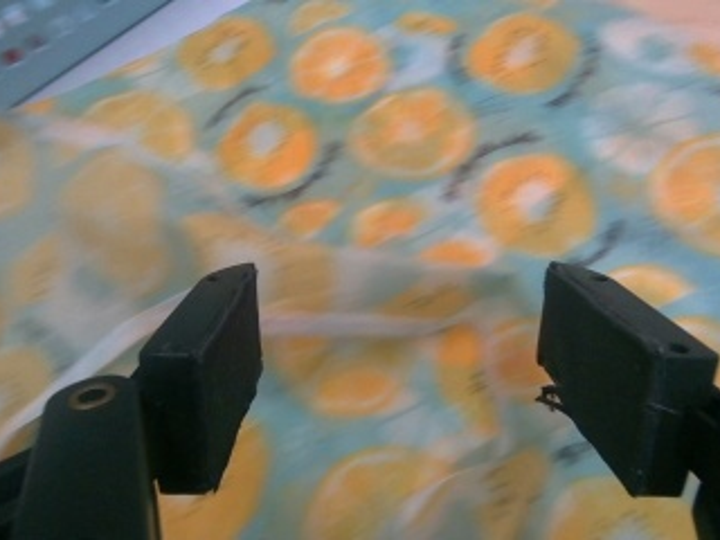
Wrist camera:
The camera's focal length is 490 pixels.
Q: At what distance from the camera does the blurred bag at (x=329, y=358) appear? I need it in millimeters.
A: Along the camera's viewing axis, the blurred bag at (x=329, y=358) is 171 millimetres out.
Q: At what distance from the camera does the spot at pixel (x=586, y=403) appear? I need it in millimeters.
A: Along the camera's viewing axis, the spot at pixel (x=586, y=403) is 87 millimetres out.
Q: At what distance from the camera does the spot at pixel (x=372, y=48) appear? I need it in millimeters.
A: Along the camera's viewing axis, the spot at pixel (x=372, y=48) is 240 millimetres out.
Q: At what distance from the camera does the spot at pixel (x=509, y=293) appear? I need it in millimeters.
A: Along the camera's viewing axis, the spot at pixel (x=509, y=293) is 172 millimetres out.
